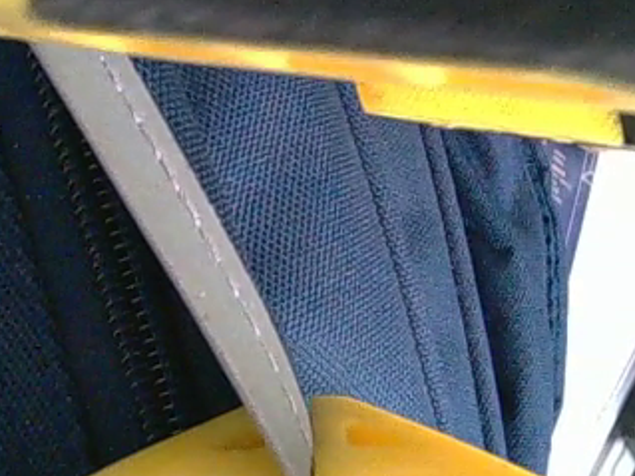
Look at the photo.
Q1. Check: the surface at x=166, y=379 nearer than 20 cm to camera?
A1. yes

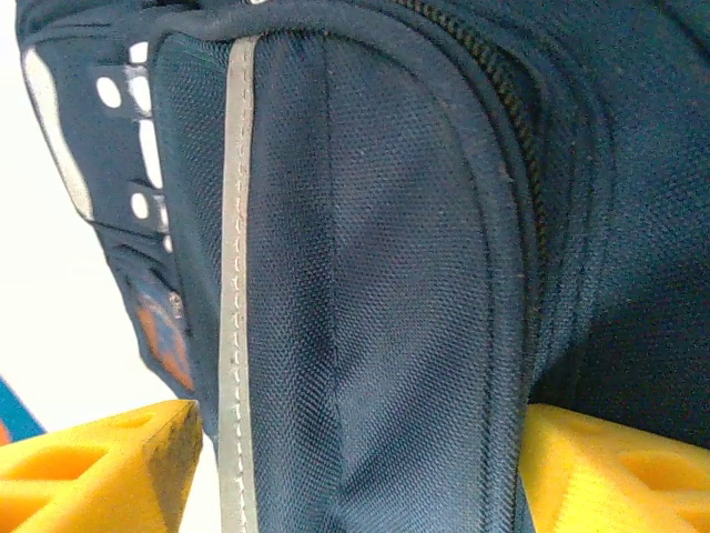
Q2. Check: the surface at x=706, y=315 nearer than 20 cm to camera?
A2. yes

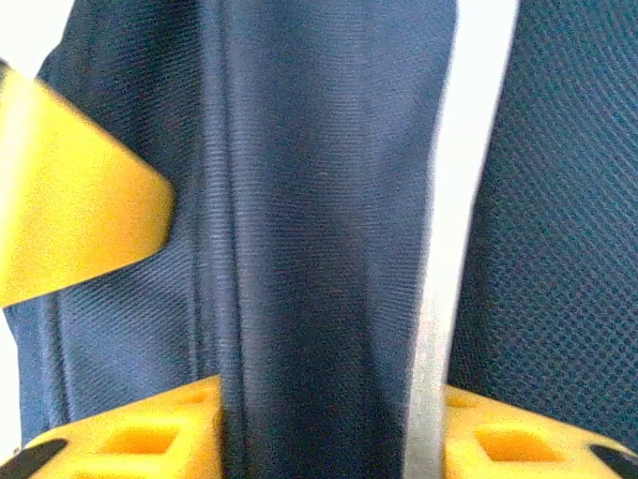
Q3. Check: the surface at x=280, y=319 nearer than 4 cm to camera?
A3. no

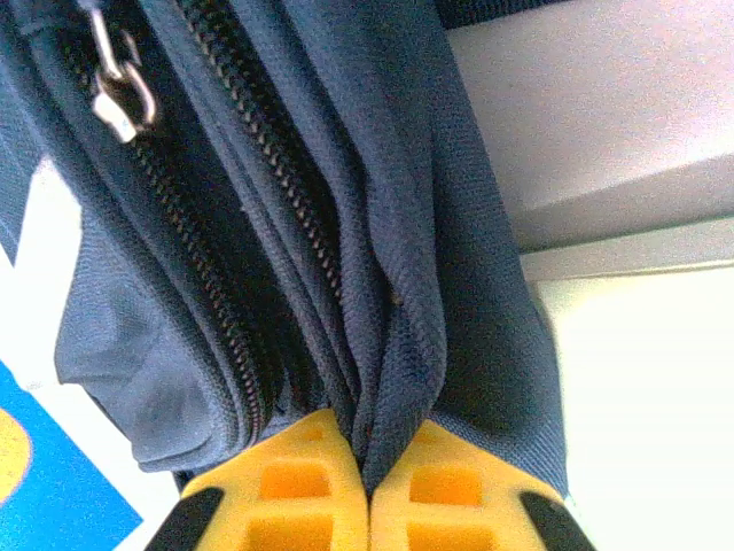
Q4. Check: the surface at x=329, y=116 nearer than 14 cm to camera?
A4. yes

